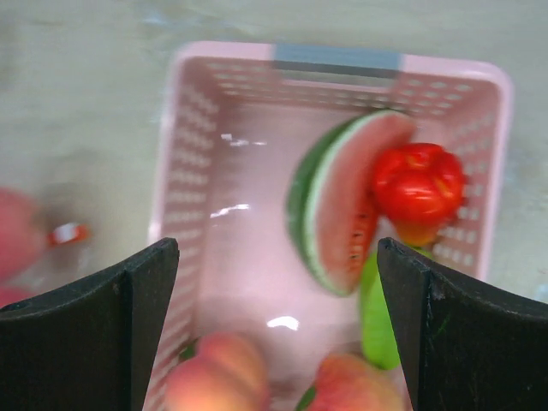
the basket at pixel (x=250, y=106) side relative to gripper (left/right): Left.
the watermelon slice at pixel (x=331, y=213) side relative to gripper (left/right): Right.
the red fruit at pixel (x=23, y=243) side relative to gripper (left/right): Left.
the basket at pixel (x=250, y=106) forward distance from tips along the gripper's axis: 17.1cm.
